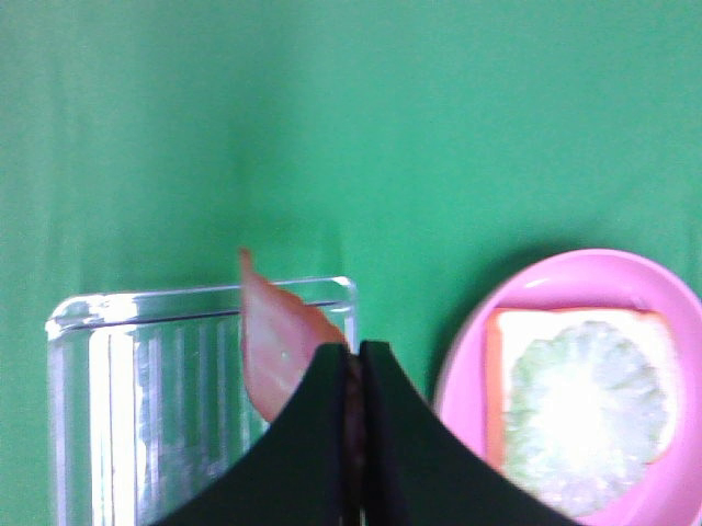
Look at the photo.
How far apart, point to point, are pixel [40, 210] and pixel [671, 293]? (Unit: m) A rough figure will do. Return JSON.
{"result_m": 0.37}

Which is nearest the camera out of pixel [376, 395] and pixel [671, 293]? Return JSON.
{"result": "pixel [376, 395]"}

Give the depth of pixel [40, 210] relative to the camera. (Unit: m) A rough figure will do. Return JSON.
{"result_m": 0.27}

Which sits closer to the camera, pixel [499, 331] or pixel [700, 73], in this frame? Return JSON.
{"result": "pixel [499, 331]"}

